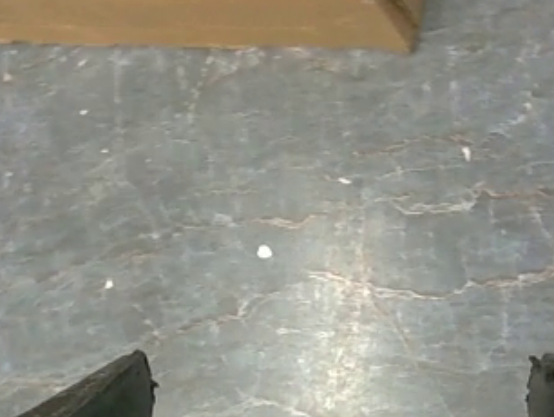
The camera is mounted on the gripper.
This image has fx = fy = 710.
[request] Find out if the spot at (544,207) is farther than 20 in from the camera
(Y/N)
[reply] N.
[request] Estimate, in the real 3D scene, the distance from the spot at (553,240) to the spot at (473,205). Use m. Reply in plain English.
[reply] The real-world distance between the spot at (553,240) and the spot at (473,205) is approximately 0.04 m.
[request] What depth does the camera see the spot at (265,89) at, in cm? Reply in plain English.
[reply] In camera coordinates, the spot at (265,89) has a depth of 37 cm.
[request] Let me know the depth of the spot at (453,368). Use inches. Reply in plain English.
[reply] The depth of the spot at (453,368) is 12 in.
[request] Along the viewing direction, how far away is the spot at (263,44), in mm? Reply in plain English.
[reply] From the lens, the spot at (263,44) is about 364 mm away.
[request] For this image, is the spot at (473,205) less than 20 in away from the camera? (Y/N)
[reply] Y.
